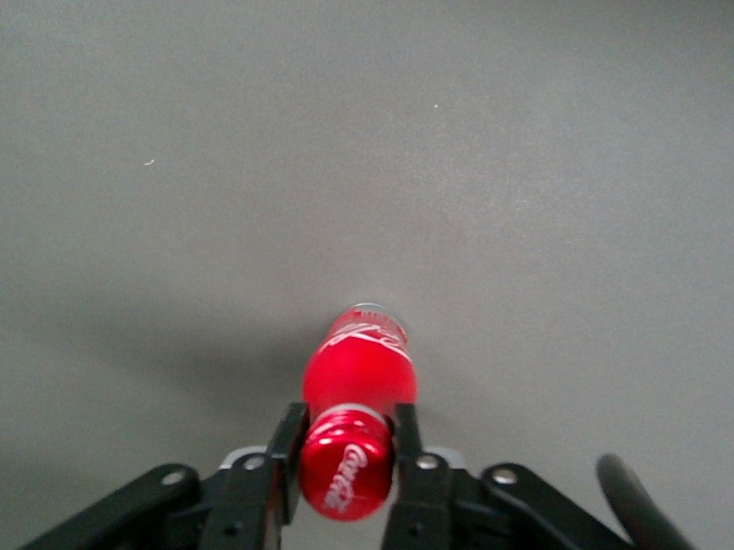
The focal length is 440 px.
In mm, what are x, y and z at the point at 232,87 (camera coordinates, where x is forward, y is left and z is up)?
(286, 91, 123)

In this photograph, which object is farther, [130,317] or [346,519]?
[130,317]

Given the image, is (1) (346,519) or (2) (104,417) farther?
(2) (104,417)

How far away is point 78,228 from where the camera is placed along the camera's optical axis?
288mm

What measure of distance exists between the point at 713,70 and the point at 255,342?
0.359m

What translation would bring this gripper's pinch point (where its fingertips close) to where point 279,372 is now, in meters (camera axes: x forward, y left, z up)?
(0.143, 0.053, -0.012)

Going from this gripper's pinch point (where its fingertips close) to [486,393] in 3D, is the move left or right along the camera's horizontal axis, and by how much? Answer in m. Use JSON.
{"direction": "right", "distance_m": 0.089}

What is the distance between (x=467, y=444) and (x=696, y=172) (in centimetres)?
24.4

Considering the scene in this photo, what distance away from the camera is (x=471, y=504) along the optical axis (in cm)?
9.8

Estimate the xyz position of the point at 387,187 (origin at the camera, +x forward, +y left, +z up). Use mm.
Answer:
(294, -10, 59)

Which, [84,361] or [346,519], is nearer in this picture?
[346,519]

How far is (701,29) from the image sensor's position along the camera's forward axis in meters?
0.294

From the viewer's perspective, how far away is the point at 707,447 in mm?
311

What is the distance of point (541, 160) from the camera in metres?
0.296

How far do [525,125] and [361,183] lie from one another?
0.382 ft

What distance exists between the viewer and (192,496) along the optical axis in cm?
10.4

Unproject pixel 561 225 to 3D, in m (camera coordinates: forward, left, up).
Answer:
(0.299, -0.128, 0.034)

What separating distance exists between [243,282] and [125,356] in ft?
0.309

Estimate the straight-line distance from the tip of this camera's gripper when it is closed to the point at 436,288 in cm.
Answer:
15.9

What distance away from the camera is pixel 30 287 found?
28.9 cm

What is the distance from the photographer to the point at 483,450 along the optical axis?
30.5 cm

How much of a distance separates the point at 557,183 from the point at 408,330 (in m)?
0.141

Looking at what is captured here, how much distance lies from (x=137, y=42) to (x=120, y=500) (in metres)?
0.289

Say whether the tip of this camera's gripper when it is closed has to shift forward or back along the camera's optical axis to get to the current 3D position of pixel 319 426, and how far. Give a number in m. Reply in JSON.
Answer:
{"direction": "back", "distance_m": 0.031}

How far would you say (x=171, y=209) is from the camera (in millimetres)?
290
